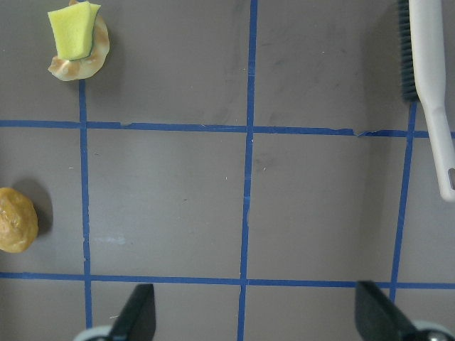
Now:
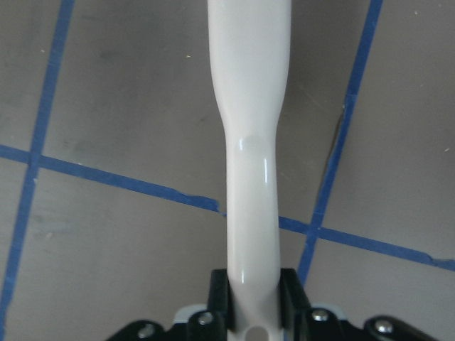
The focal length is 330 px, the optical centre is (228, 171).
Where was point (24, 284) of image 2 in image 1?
[255, 199]
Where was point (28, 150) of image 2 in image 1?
[246, 125]
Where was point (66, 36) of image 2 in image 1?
[255, 58]
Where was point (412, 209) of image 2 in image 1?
out of view
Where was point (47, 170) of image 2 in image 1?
[258, 133]
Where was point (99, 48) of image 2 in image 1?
[274, 60]
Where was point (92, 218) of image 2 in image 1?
[286, 154]
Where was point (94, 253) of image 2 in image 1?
[290, 173]
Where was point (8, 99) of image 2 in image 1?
[230, 100]
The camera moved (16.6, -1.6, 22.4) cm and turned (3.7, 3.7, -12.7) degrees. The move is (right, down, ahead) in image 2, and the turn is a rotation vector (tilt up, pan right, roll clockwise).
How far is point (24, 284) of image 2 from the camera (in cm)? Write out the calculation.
Match in image 1: (255, 199)
Lens distortion: small
With the camera's turn undone = (255, 199) rotated by (-3.7, -3.7, 12.7) degrees = (225, 223)
Disparity in x = 225 − 24 = 201 px
Pixels from centre = 225 − 228 = -3 px
Depth = (focal length × move right − pixels from centre × move ahead) ÷ disparity = (330 × 16.6 − (-3) × 22.4) ÷ 201 = (5478 − (-67.2)) ÷ 201 = 5545.2 ÷ 201 = 27.6 cm
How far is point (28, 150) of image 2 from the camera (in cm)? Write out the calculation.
Match in image 1: (246, 125)
Lens distortion: small
With the camera's turn undone = (246, 125) rotated by (-3.7, -3.7, 12.7) degrees = (232, 149)
Disparity in x = 232 − 28 = 204 px
Pixels from centre = 232 − 228 = 4 px
Depth = (focal length × move right − pixels from centre × move ahead) ÷ disparity = (330 × 16.6 − 4 × 22.4) ÷ 204 = (5478 − 89.6) ÷ 204 = 5388.4 ÷ 204 = 26.4 cm
